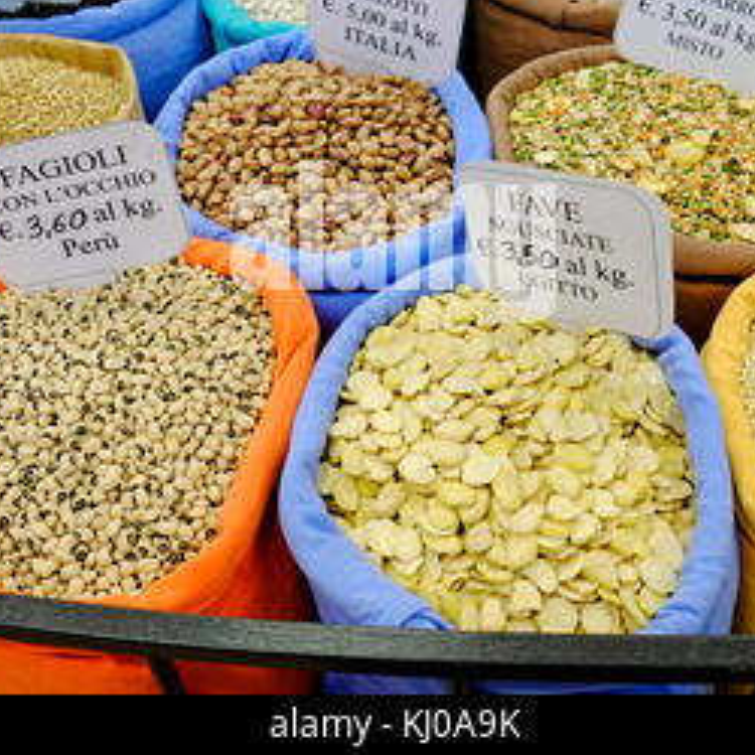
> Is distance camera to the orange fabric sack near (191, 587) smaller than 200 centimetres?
yes
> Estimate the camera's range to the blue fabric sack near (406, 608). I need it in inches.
26.5 inches
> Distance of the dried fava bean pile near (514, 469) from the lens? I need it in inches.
29.9 inches
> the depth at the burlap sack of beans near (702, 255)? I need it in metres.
0.867 metres
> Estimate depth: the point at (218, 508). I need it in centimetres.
75.9 centimetres
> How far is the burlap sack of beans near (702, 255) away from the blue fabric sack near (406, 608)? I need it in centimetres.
32.9 centimetres
